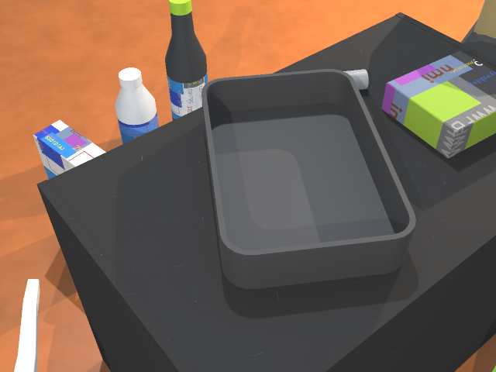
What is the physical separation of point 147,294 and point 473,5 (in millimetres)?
1092

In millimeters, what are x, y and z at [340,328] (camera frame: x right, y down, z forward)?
(59, 90, 370)

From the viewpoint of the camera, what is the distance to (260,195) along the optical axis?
0.449m

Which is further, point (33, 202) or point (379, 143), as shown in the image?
point (33, 202)

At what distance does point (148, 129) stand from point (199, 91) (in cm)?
9.9

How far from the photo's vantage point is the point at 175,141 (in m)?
0.499

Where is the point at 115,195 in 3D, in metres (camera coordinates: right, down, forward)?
(-0.103, 0.008, 0.454)

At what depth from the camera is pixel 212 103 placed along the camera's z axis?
20.00 inches

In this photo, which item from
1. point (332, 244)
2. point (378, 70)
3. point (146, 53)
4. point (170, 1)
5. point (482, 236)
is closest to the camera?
point (332, 244)

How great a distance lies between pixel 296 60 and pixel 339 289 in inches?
29.86

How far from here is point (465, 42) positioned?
0.889m

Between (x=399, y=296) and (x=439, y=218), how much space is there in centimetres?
8.0

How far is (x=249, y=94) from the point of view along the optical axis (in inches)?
20.14

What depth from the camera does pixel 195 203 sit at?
44.8 centimetres

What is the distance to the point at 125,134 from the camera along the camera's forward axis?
82.6 centimetres

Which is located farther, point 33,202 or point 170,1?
point 33,202

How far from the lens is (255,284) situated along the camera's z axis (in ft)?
1.274
